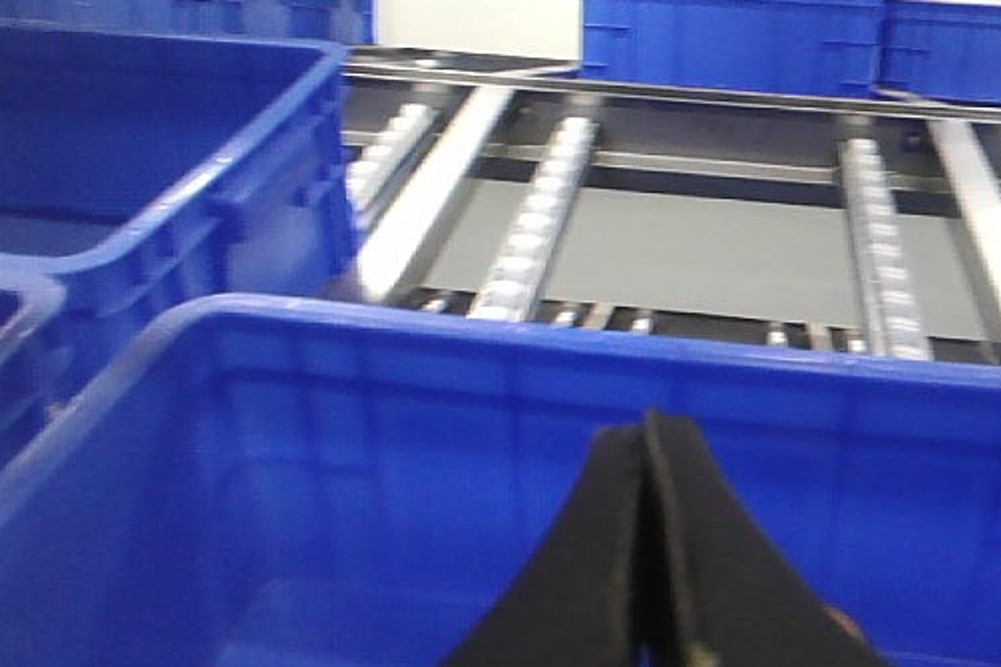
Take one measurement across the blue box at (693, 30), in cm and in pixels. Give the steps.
Physical size ≈ 37.5 cm
Opposite edges: (584, 24), (878, 42)
Size in the image = √((878 − 584)² + (42 − 24)²) = 295 px
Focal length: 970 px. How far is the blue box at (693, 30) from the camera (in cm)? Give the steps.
Distance from the camera = focal length × physical size ÷ size in the image = 970 × 37.5 ÷ 295 = 123.3 cm
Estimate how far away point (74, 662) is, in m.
0.338
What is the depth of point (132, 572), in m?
0.369
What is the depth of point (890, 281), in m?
0.706
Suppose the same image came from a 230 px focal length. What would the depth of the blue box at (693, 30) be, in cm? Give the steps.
Distance from the camera = focal length × physical size ÷ size in the image = 230 × 37.5 ÷ 295 = 29.2 cm
